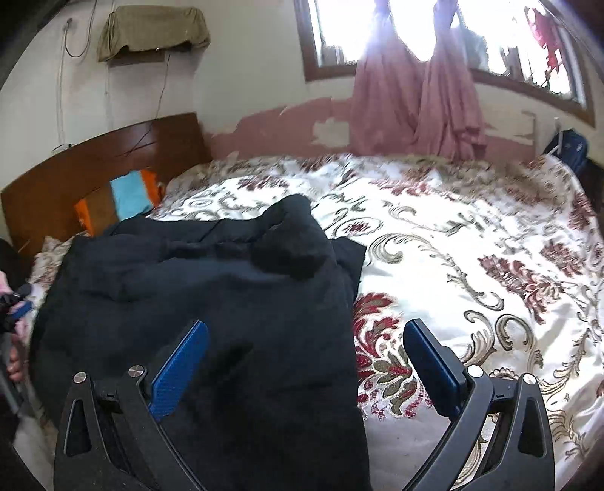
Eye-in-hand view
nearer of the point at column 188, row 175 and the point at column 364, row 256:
the point at column 364, row 256
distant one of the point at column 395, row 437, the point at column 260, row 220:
the point at column 260, row 220
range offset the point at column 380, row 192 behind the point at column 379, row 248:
14.0 centimetres
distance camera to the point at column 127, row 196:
89.7 centimetres
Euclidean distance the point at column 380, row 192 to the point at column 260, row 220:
26.1 centimetres
